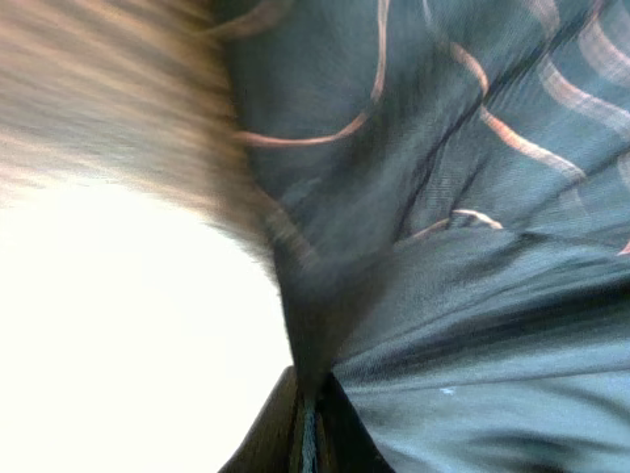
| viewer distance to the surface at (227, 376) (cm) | 11 |
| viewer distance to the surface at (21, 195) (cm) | 8 |
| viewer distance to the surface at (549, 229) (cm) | 10 |
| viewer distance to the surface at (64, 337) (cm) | 10 |
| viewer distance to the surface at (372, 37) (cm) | 7 |
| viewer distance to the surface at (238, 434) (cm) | 13 |
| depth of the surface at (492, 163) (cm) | 9 |
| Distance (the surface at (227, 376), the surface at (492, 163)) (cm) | 8 |
